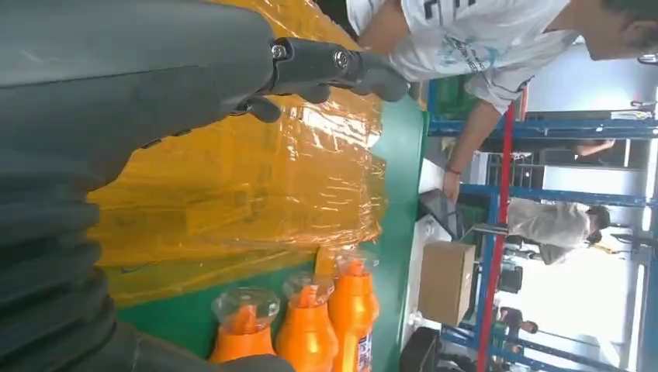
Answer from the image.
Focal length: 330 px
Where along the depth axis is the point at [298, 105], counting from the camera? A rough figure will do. 40 centimeters
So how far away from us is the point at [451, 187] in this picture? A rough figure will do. 113 centimeters
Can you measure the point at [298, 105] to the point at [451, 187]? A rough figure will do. 86 centimeters
